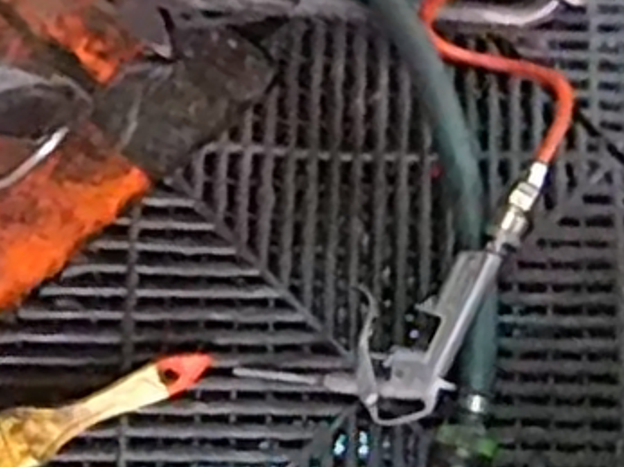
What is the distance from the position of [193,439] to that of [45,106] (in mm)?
252

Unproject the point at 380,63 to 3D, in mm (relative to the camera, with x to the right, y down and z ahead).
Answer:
(42, -103, 725)

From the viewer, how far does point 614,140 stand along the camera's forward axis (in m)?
0.71

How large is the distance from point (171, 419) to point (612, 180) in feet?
0.97

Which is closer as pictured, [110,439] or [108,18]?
[110,439]

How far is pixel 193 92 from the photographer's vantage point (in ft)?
2.37

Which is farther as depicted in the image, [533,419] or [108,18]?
[108,18]

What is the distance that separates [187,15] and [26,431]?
26.3 cm

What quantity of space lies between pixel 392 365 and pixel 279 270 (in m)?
0.10

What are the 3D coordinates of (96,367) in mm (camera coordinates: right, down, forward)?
(-123, 77, 677)

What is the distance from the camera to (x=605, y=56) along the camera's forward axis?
0.73 m

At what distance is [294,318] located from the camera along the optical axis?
0.68m

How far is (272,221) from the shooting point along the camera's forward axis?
0.70m

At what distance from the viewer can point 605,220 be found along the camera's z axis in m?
0.70

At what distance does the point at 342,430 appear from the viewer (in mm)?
664

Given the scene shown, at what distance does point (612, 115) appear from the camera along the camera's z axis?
0.72 metres

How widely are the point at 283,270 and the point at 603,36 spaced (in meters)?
0.25

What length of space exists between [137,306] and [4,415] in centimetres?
9.6

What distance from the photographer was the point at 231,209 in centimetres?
70.2

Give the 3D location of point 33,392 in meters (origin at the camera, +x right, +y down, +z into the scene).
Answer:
(-0.157, 0.090, 0.670)
